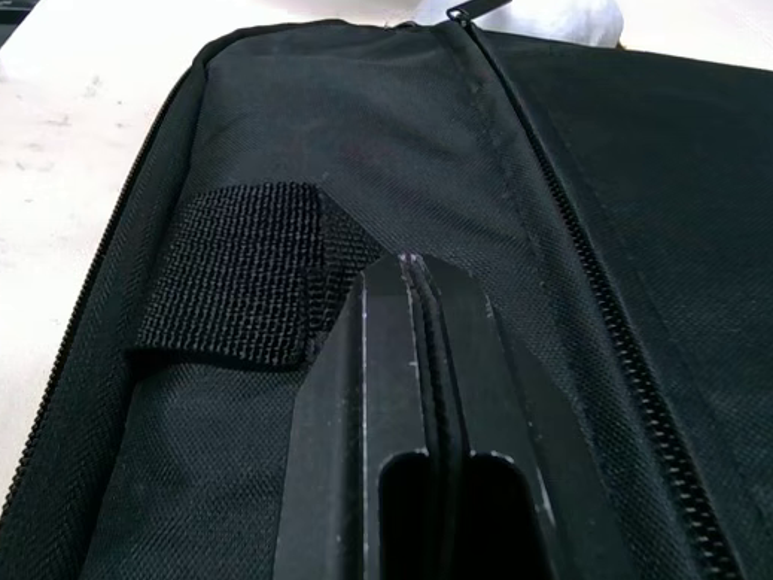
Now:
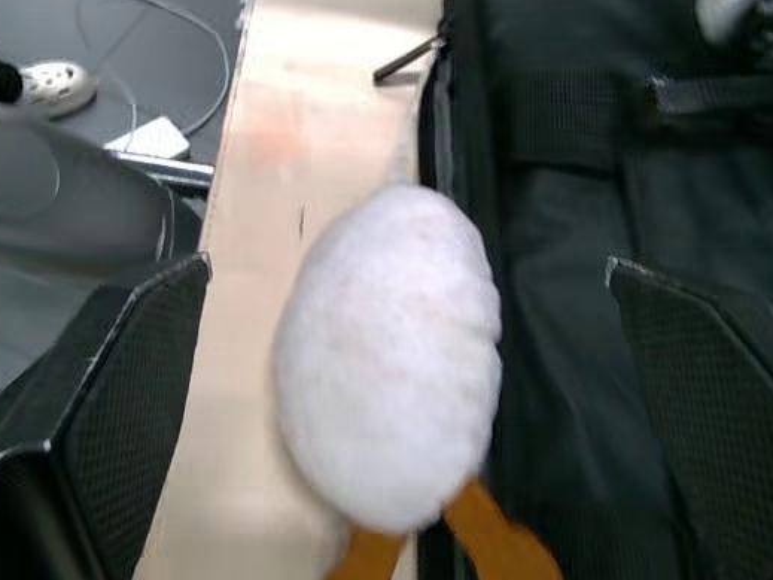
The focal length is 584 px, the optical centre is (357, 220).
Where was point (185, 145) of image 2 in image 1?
hidden
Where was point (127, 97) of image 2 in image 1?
hidden
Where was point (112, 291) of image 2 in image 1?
on the gripper
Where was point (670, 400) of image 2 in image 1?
on the gripper
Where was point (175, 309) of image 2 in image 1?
on the gripper
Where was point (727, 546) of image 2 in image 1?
on the gripper
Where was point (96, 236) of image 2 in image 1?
out of view
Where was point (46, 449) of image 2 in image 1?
on the gripper
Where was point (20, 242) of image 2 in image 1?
out of view
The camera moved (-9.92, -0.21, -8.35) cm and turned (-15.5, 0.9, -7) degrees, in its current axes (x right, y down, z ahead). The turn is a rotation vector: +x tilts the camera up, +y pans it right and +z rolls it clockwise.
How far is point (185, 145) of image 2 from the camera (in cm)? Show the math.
Match in image 1: hidden, so can't triangulate
Depth: about 102.9 cm
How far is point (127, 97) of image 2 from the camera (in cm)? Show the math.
Match in image 1: hidden, so can't triangulate
Depth: about 106.5 cm
